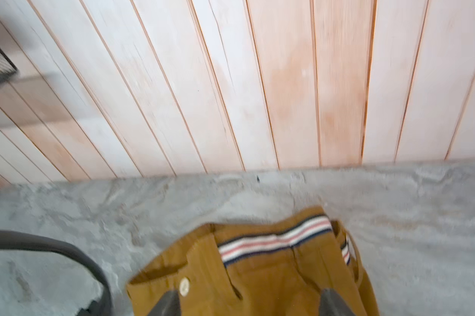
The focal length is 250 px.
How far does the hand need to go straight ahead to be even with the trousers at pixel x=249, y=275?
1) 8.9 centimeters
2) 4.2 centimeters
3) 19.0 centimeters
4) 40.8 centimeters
1)
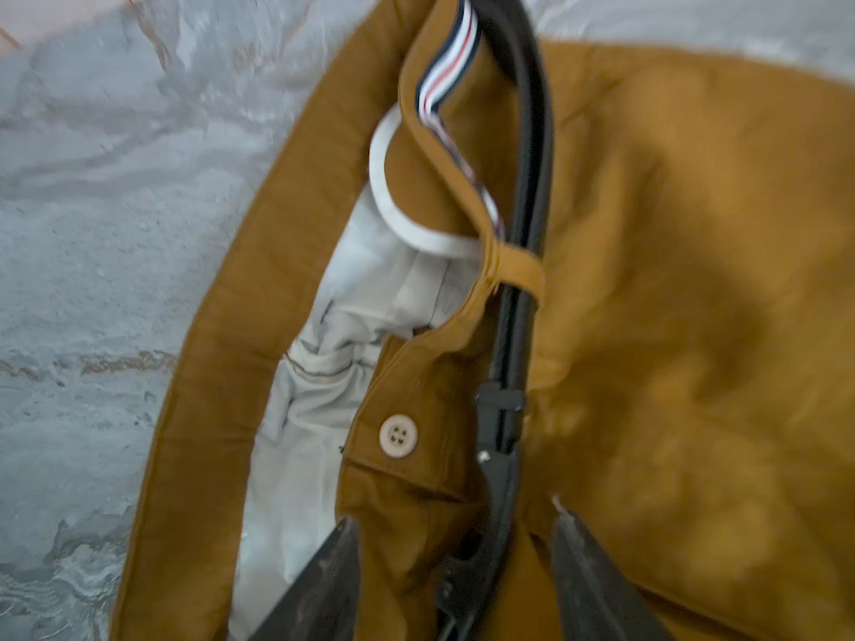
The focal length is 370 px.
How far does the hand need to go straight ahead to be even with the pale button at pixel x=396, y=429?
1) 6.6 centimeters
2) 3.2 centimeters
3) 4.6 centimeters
3)
